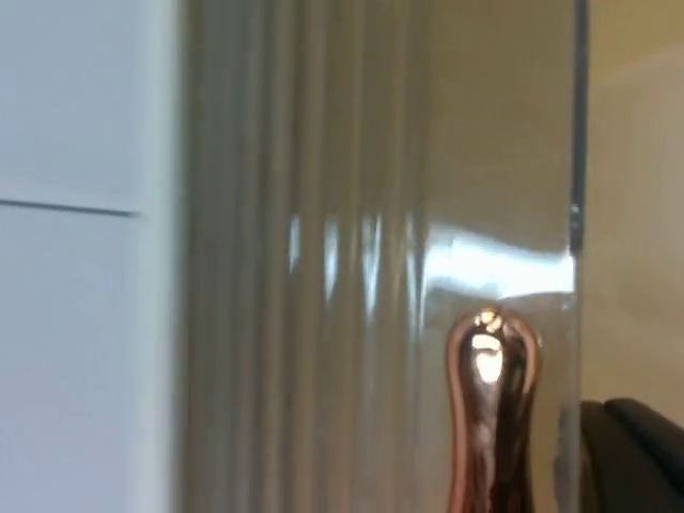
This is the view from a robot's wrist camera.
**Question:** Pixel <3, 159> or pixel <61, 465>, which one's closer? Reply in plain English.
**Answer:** Going with pixel <3, 159>.

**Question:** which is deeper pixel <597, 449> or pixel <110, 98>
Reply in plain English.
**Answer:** Pixel <110, 98> is further away.

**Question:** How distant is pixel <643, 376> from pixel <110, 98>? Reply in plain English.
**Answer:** Close to 0.31 meters.

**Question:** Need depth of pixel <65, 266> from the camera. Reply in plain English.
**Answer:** It's 0.37 meters away.

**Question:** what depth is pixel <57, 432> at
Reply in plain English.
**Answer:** 0.40 meters or so.

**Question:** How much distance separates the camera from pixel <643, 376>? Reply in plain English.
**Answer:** That's 0.33 meters.

